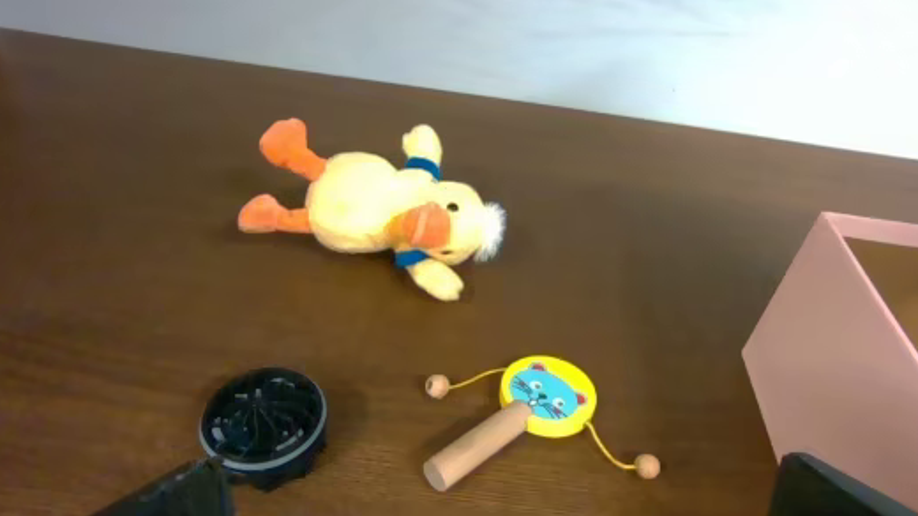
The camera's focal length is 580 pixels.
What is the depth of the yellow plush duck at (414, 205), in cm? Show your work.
Real span ≈ 15.3 cm
Opposite edges: (263, 153), (501, 236)
Span in the image = √((501 - 263)² + (236 - 153)²) = 252 px
Distance = focal length × real span / span in the image = 580 × 15.3 / 252 = 35.2 cm
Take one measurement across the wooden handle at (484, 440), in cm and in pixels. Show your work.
Real span ≈ 5.9 cm
Opposite edges: (429, 480), (530, 408)
Span in the image = √((530 - 429)² + (480 - 408)²) = 124 px
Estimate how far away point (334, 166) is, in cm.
34.0
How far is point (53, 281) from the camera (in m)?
0.320
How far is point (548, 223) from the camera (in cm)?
42.7
